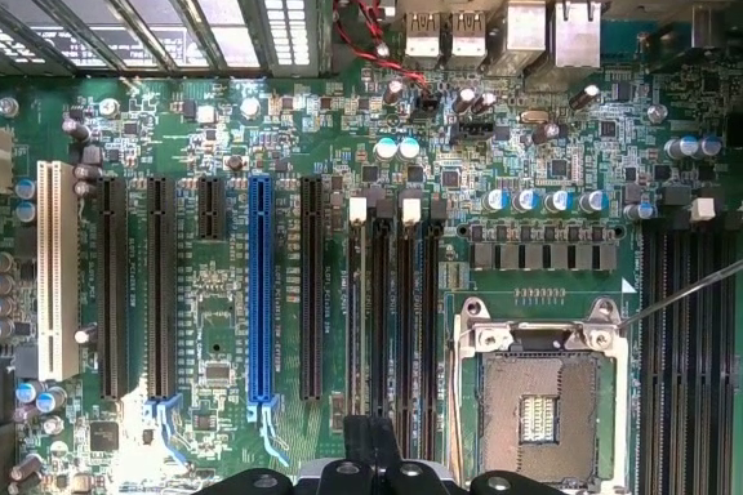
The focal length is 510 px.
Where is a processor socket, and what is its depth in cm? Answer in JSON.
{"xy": [539, 406], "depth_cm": 21.2}
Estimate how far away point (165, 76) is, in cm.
21.1
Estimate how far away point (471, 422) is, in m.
0.213
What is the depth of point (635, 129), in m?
0.212
